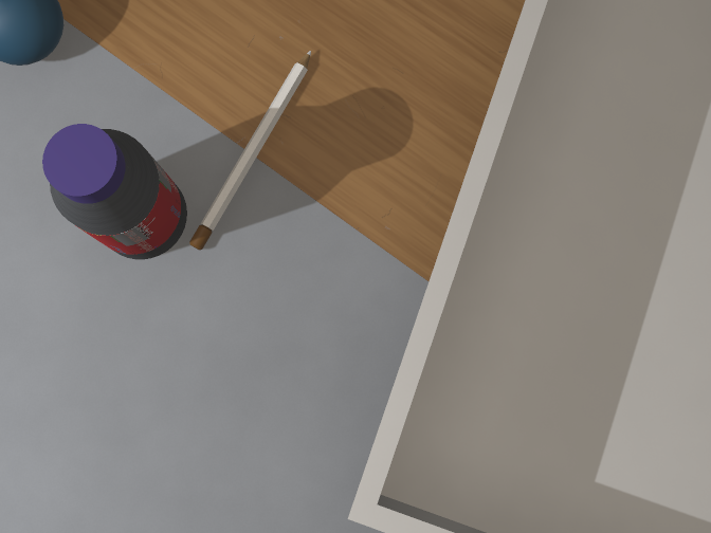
[request] The point at (x=138, y=513) further away than the bottle at (x=114, y=190)? True or false?
[reply] True.
[request] The point at (x=514, y=74) further away than the point at (x=151, y=143)? True or false?
[reply] False.
[request] What's the straight distance from the bottle at (x=114, y=190) over to the ball at (x=17, y=29) (inches)?
[reply] 4.8 inches.
[request] Looking at this photo, what's the depth of the ball at (x=17, y=29) (inches)?
[reply] 18.5 inches.
[request] How far off is the pencil at (x=250, y=153) from whoever took this picture (inches)?
[reply] 19.3 inches.
